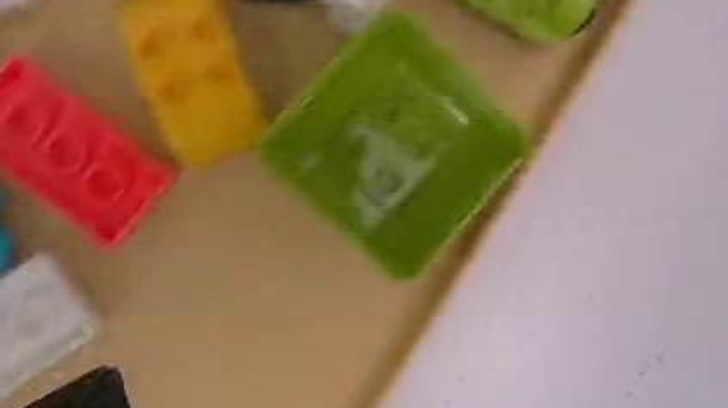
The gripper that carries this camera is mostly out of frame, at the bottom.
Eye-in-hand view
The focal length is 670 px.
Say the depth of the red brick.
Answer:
22.3 centimetres
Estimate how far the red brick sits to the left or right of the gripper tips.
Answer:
left 13.1 centimetres
